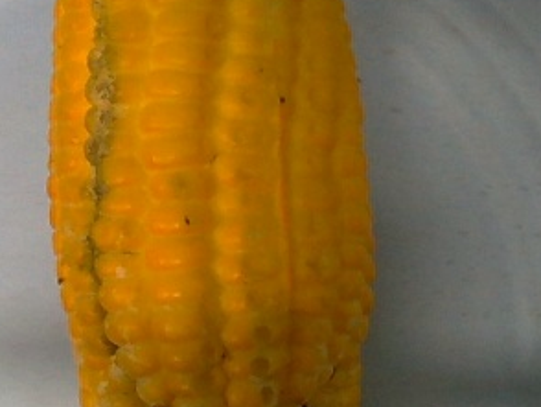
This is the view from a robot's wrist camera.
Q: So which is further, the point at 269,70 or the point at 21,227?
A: Farther: the point at 21,227
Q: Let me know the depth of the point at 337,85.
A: The depth is 4.0 inches.
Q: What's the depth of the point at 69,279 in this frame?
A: It's about 3.9 inches away.
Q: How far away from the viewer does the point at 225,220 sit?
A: Somewhere near 3.5 inches.
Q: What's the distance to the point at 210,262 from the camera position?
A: Roughly 3.5 inches.
